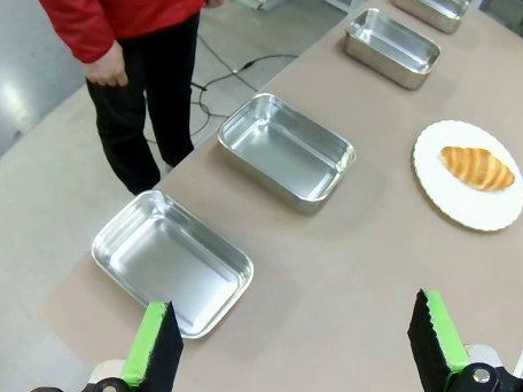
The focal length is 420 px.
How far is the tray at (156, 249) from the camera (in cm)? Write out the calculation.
Real size ≈ 12.8 cm
Opposite edges: (140, 301), (202, 222)
Apparent size = sqrt((202 - 140)^2 + (301 - 222)^2) = 100 px
Depth = focal length * real size / apparent size = 420 * 12.8 / 100 = 53.8 cm
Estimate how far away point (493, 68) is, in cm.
84.1
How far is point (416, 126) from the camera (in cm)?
71.5
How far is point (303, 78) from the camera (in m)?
0.740
